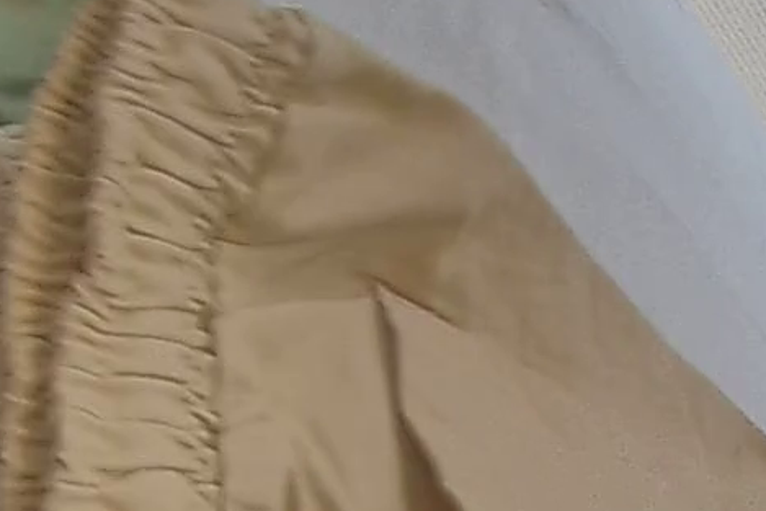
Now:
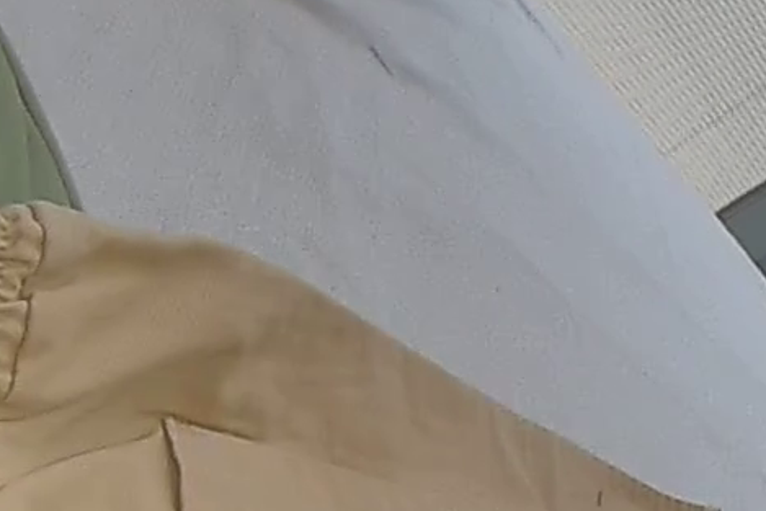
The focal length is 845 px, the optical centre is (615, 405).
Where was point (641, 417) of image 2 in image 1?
[757, 381]
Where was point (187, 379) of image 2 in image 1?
[405, 243]
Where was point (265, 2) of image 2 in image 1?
out of view
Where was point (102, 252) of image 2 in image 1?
[357, 77]
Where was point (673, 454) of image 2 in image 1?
out of view
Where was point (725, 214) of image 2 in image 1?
out of view
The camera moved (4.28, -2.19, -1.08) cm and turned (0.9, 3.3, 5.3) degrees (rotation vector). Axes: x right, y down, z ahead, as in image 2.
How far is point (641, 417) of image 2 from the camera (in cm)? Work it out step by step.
Match in image 1: (757, 381)
Lens distortion: small
With the camera's turn undone = (757, 381) rotated by (-0.9, -3.3, -5.3) degrees = (705, 384)
Shift in x = 705 - 641 = 64 px
Pixels from centre = 705 - 615 = 90 px
Depth = (focal length * move right - pixels from centre * move ahead) / shift = (845 * 4.28 - 90 * (-1.08)) / 64 = (3616.6 - (-97.2)) / 64 = 3713.8 / 64 = 58.0 cm
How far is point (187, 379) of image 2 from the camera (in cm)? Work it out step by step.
Match in image 1: (405, 243)
Lens distortion: too large to triangulate
Depth by eye ~ 18.5 cm
